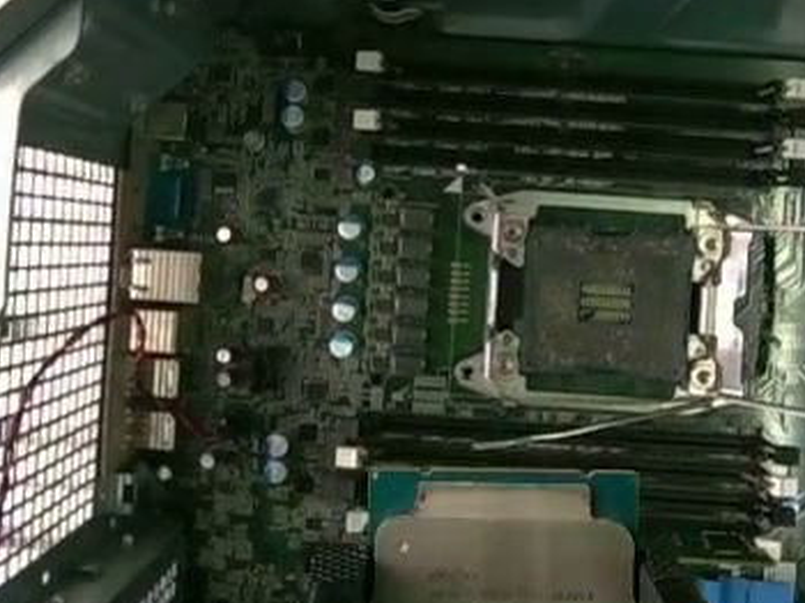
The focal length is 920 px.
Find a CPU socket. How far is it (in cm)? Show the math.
Location: (617, 293)
Opposite edges: (488, 295), (736, 310)
Apparent span = sqrt((736 - 488)**2 + (310 - 295)**2) = 248 px
Actual span ~ 8.6 cm
Depth = focal length * actual span / apparent span = 920 * 8.6 / 248 = 31.9 cm
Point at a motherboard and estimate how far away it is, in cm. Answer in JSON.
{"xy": [463, 249], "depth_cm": 32.5}
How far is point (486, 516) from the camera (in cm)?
15.0
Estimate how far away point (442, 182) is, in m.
0.326
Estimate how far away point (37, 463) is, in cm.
24.4
